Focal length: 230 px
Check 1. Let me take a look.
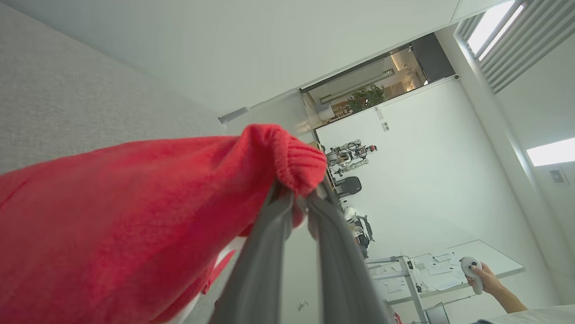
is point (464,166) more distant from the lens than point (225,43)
Yes
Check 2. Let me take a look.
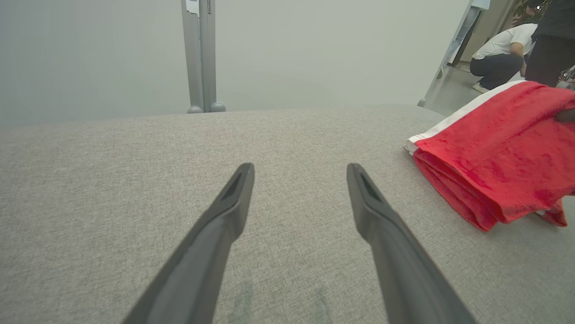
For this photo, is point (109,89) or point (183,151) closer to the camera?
point (183,151)
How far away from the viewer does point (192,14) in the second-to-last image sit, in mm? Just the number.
613
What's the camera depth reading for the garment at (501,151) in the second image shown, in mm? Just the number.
236
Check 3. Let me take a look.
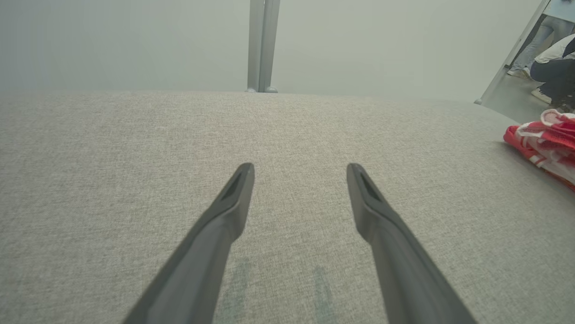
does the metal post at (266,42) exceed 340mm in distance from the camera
Yes
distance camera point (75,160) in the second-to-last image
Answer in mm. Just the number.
219
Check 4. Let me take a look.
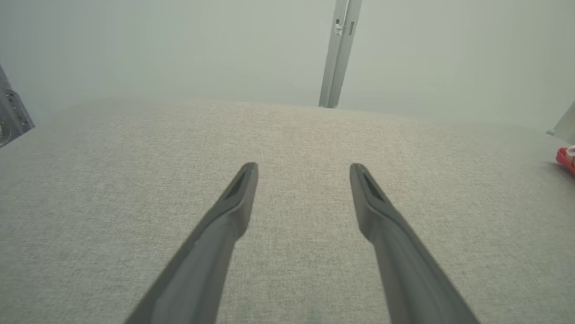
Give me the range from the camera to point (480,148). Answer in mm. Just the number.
359
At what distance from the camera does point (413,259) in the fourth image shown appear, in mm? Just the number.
62
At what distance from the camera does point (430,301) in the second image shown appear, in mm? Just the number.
54
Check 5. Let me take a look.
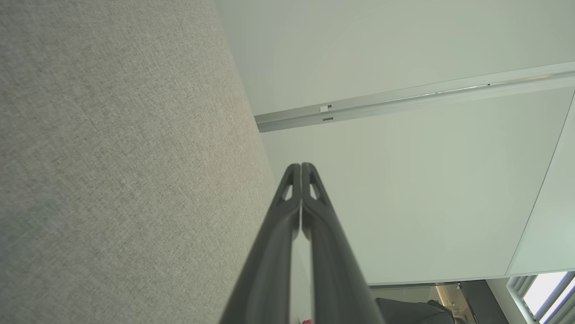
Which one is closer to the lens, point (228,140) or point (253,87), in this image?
point (228,140)
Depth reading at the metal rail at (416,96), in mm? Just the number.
644
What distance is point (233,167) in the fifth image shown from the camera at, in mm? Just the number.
304
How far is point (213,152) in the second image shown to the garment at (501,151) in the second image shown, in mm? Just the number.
316
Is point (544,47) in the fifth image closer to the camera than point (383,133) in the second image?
No
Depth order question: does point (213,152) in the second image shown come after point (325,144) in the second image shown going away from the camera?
No
